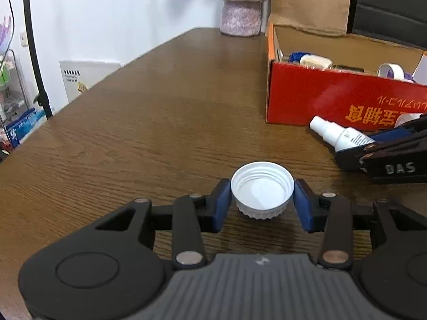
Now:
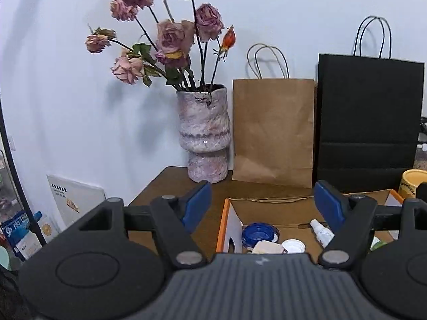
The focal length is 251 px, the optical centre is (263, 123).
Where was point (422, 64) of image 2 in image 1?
out of view
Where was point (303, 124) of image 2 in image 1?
out of view
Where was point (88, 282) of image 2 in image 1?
on the gripper
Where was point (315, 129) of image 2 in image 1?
out of view
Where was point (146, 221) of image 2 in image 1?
on the gripper
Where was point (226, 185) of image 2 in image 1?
[258, 38]
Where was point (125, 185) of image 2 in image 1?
hidden
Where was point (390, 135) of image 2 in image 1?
[422, 14]
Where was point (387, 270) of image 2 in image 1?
on the gripper
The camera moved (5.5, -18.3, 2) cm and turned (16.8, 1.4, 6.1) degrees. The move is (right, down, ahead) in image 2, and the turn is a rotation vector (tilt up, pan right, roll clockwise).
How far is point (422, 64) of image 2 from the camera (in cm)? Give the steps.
Same point in image 1: out of view, so can't triangulate
Estimated depth ≈ 48.1 cm
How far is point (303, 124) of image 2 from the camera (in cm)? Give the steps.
Same point in image 1: out of view, so can't triangulate
Estimated depth ≈ 58.7 cm
